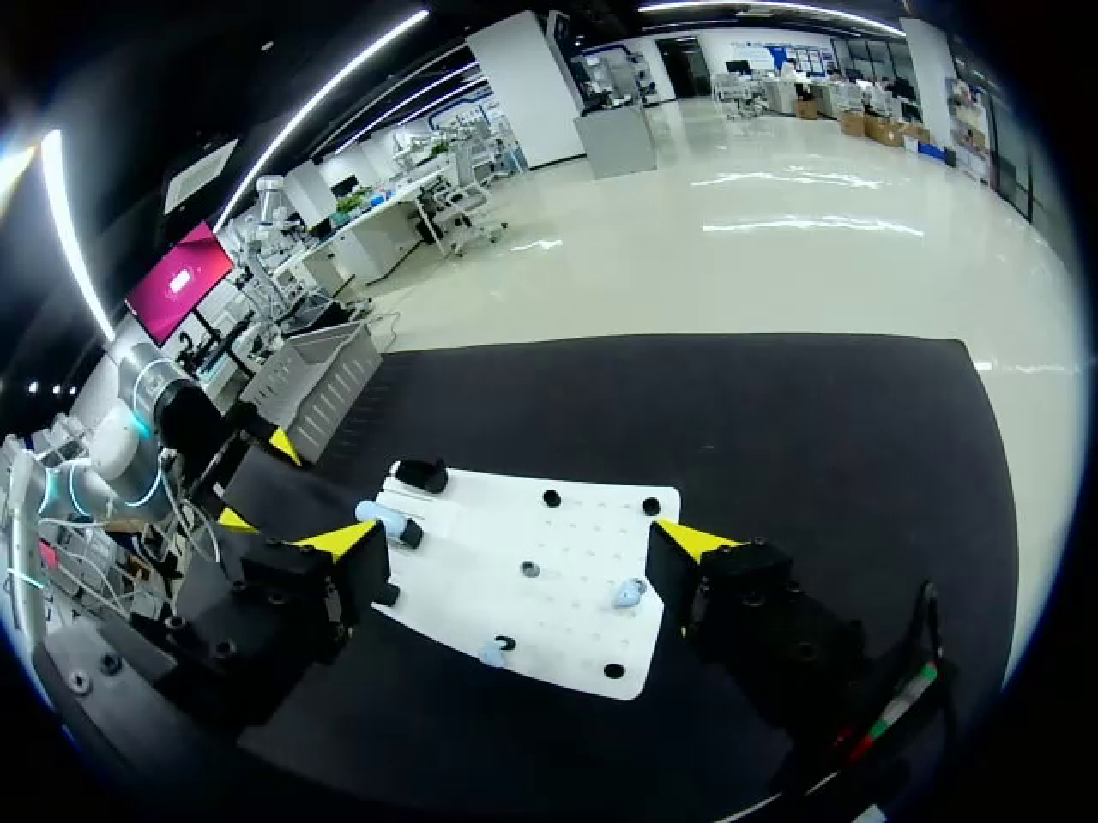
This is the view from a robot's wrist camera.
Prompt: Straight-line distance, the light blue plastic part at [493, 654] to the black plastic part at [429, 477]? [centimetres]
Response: 17.4 centimetres.

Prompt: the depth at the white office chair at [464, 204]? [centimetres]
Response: 289.3 centimetres.

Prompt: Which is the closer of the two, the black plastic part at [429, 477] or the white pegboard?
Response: The white pegboard.

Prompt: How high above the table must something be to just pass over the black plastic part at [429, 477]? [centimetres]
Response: 3.0 centimetres.

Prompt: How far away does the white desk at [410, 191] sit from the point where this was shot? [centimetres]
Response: 266.3 centimetres.

